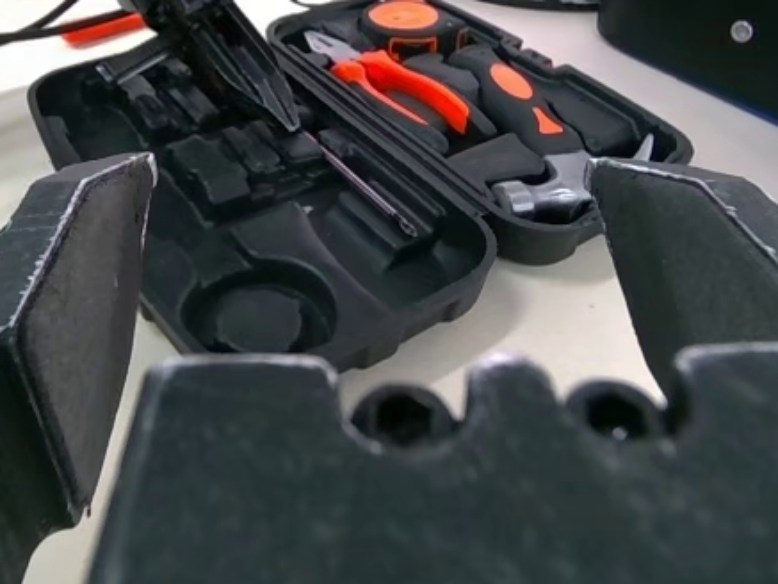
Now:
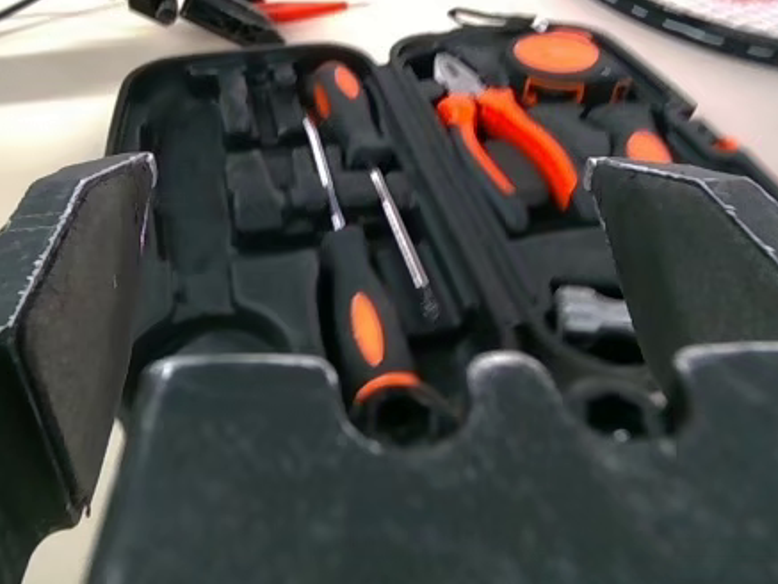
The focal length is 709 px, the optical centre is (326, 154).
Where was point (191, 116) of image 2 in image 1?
[95, 120]
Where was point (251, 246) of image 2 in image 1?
[225, 216]
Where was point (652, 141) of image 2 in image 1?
[506, 70]
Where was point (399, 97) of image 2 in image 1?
[297, 69]
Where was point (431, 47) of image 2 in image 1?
[297, 26]
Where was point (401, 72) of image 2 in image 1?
[286, 49]
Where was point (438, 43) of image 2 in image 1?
[302, 22]
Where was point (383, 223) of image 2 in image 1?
[334, 172]
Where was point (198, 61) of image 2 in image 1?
[87, 69]
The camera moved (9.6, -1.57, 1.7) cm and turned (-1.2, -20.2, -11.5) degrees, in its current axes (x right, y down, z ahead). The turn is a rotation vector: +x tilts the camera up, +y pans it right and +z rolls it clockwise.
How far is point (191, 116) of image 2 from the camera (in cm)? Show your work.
In image 1: (95, 120)
Lens distortion: small
With the camera's turn undone = (95, 120) rotated by (1.2, 20.2, 11.5) degrees = (363, 88)
Disparity in x = 363 - 191 = 172 px
Pixels from centre = 363 - 326 = 37 px
Depth = (focal length * move right - pixels from centre * move ahead) / disparity = (709 * 9.6 - 37 * 1.7) / 172 = (6806.4 - 62.9) / 172 = 6743.5 / 172 = 39.2 cm
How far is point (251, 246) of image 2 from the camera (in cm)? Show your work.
In image 1: (225, 216)
Lens distortion: small
With the camera's turn undone = (225, 216) rotated by (1.2, 20.2, 11.5) degrees = (467, 205)
Disparity in x = 467 - 251 = 216 px
Pixels from centre = 467 - 326 = 141 px
Depth = (focal length * move right - pixels from centre * move ahead) / disparity = (709 * 9.6 - 141 * 1.7) / 216 = (6806.4 - 239.7) / 216 = 6566.7 / 216 = 30.4 cm
